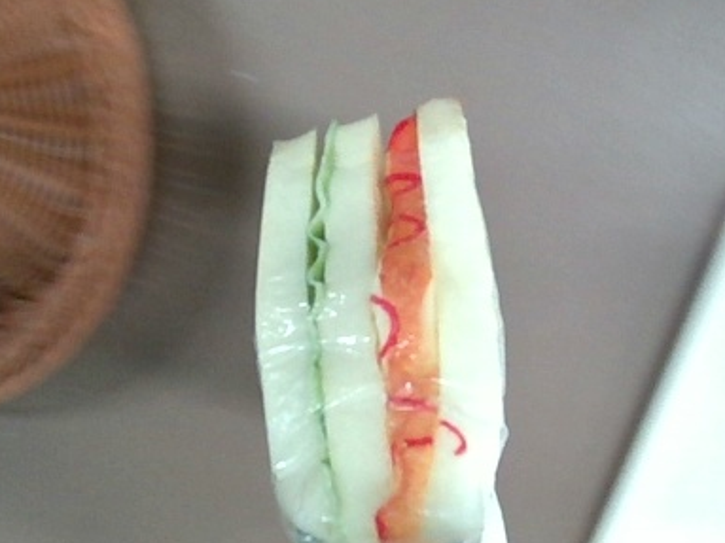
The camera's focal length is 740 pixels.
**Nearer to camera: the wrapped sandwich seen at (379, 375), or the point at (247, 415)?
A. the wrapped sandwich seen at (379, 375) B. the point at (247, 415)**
A

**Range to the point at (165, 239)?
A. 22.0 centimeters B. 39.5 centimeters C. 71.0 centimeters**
B

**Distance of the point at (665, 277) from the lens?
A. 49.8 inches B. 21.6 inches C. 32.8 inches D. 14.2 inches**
D

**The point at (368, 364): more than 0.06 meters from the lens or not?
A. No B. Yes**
B

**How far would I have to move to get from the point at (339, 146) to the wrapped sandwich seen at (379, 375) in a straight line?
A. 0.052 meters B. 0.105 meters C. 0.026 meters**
A

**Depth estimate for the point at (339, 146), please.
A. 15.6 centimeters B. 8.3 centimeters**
A

